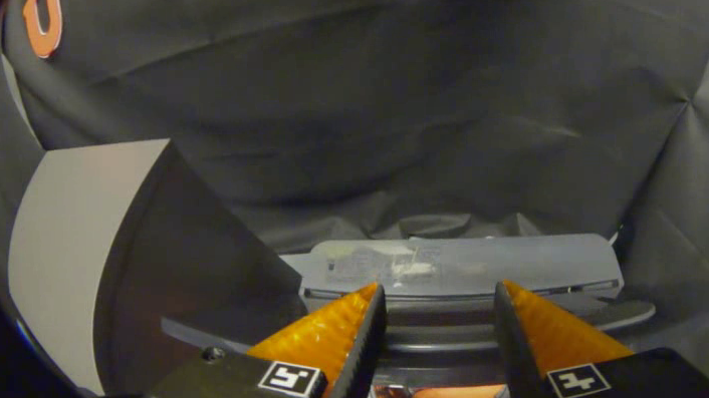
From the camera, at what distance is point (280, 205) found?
3.545 ft

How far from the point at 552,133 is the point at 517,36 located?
0.885ft

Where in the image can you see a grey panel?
(82, 249)

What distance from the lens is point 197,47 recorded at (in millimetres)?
471

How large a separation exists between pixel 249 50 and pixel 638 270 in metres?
0.973

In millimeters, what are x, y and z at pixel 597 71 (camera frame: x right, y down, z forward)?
(407, -252, 399)

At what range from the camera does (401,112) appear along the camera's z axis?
24.89 inches

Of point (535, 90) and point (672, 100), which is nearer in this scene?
point (672, 100)

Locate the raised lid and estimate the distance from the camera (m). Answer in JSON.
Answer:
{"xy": [459, 263], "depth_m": 0.323}

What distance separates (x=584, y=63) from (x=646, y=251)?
498 millimetres

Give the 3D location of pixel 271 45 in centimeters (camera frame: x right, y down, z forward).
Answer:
(-16.1, -28.6, 48.2)

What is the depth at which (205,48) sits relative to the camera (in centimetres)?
47.4

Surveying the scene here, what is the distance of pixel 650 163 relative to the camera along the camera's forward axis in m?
0.444

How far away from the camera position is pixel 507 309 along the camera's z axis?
118 millimetres

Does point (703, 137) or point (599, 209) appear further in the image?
point (599, 209)

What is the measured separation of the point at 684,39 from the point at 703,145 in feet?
0.714

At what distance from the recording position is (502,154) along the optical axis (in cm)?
70.0

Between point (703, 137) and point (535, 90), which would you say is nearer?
point (703, 137)

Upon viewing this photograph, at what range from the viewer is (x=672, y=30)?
0.787ft
